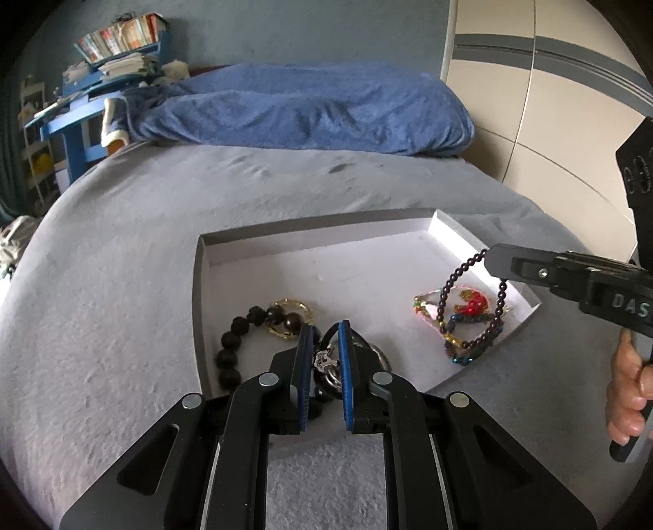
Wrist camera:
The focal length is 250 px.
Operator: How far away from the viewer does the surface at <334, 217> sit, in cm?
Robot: Roughly 25.9cm from the viewpoint.
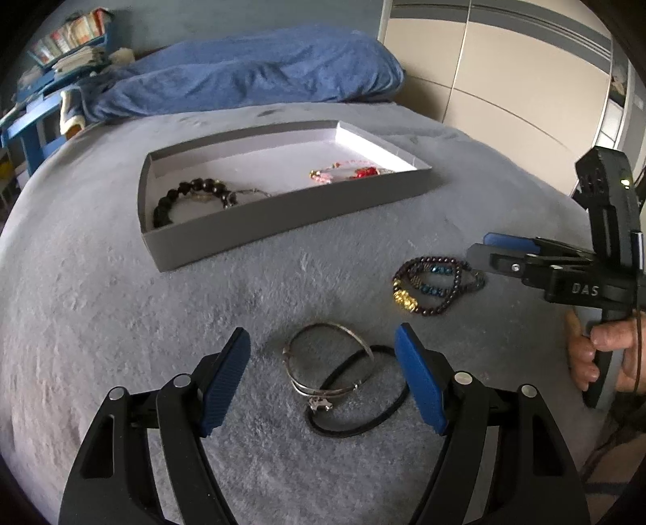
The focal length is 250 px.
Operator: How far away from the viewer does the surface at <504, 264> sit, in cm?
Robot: Roughly 13.4cm from the viewpoint.
